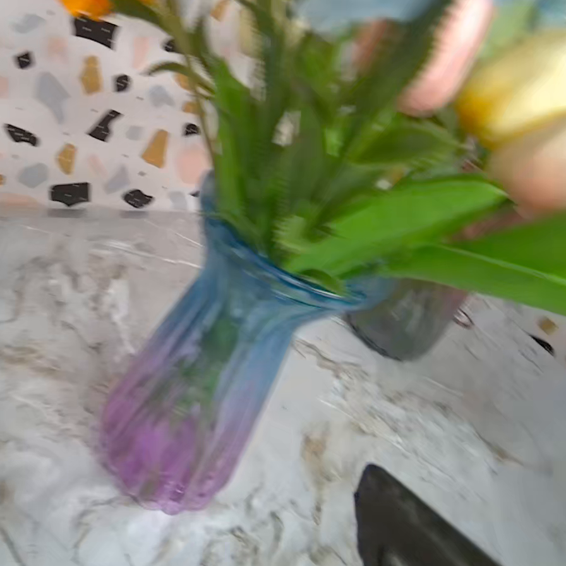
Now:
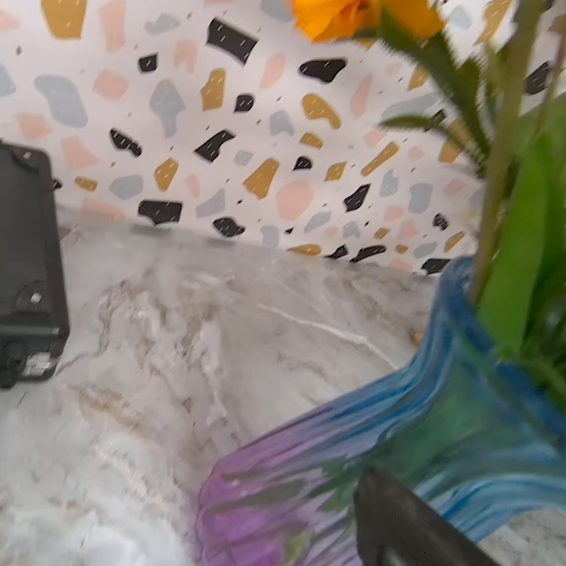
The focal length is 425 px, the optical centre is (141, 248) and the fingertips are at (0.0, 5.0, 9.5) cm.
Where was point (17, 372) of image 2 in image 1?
out of view
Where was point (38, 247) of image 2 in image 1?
out of view
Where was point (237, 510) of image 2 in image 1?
[129, 416]
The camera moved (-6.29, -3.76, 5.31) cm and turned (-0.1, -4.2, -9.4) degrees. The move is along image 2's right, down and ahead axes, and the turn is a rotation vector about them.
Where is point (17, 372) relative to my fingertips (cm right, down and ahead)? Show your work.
Match in image 1: out of view, so can't triangulate
Estimated depth ≈ 28.8 cm
Right of the camera ≈ -8.4 cm
Down from the camera ≈ 7.9 cm
From the fingertips = (right, down, depth) - fingertips = (-8.4, 7.9, 28.8) - (0.0, 5.0, 9.5) = (-8.4, 2.9, 19.3) cm
Between the fingers? no
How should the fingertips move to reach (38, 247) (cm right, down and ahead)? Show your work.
Match in image 1: out of view, so can't triangulate
Estimated depth ≈ 31.6 cm
Right of the camera = (x - centre x) * depth / focal length = (38 - 141) * 31.6 / 425 = -7.7 cm
Down from the camera = (y - centre y) * depth / focal length = (247 - 248) * 31.6 / 425 = -0.1 cm
From the fingertips = (right, down, depth) - fingertips = (-7.7, -0.1, 31.6) - (0.0, 5.0, 9.5) = (-7.7, -5.1, 22.1) cm
Between the fingers? no
